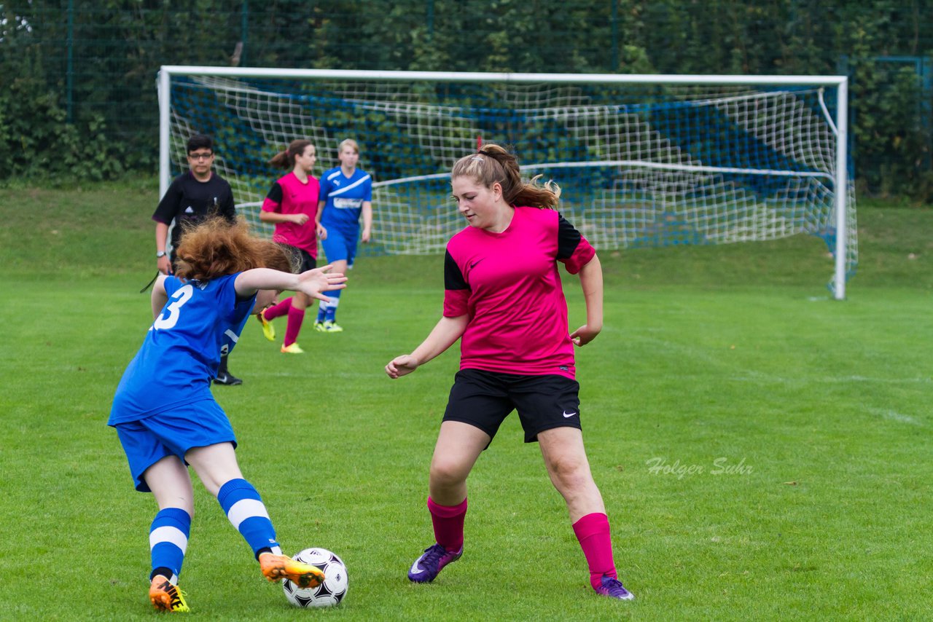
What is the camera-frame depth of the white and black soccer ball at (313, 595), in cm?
832.8
